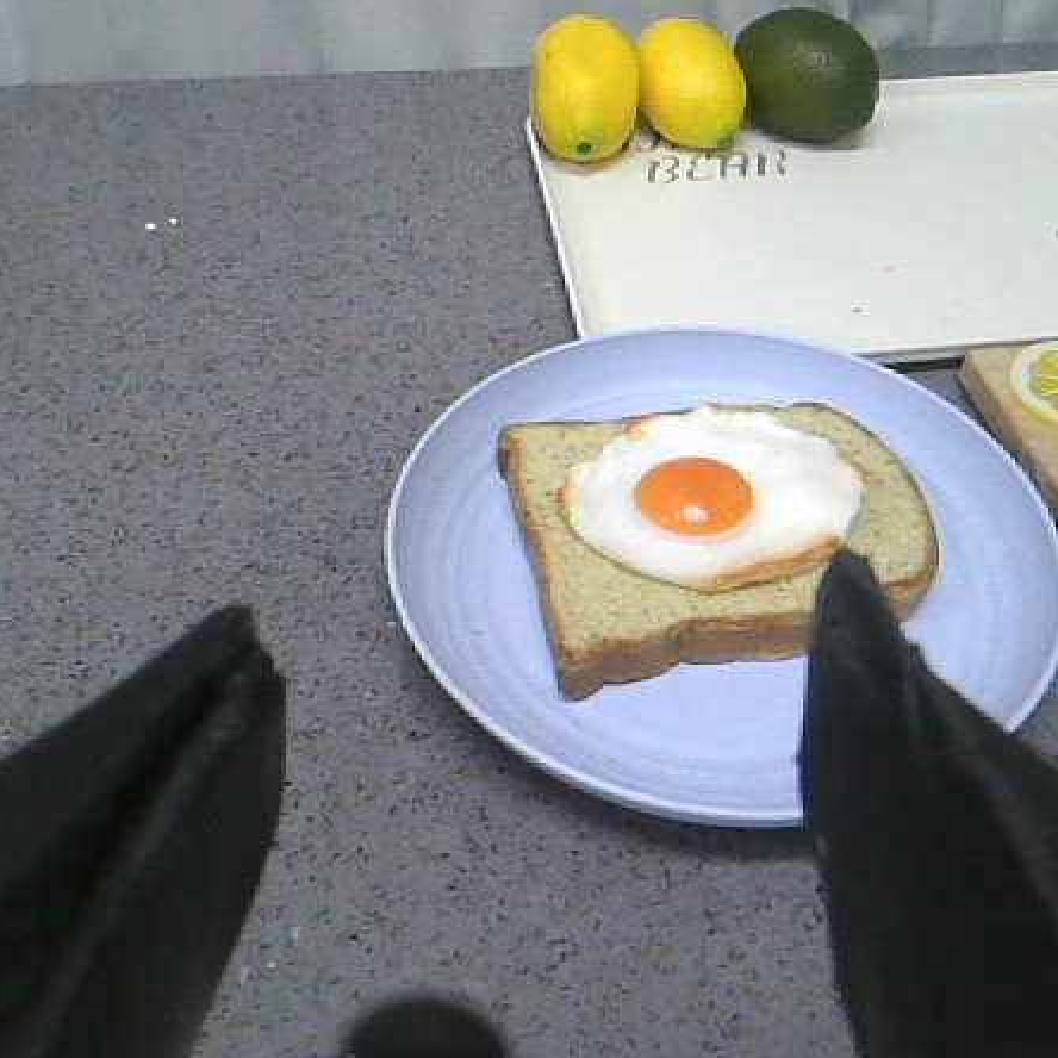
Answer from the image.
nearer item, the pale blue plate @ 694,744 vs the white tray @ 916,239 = pale blue plate
